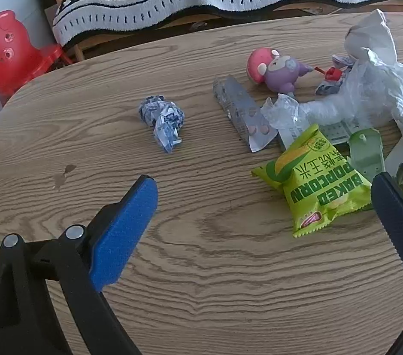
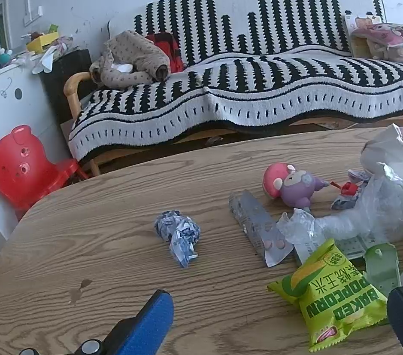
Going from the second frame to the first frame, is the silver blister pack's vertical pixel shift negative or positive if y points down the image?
Negative.

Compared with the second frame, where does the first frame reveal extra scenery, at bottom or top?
Bottom.

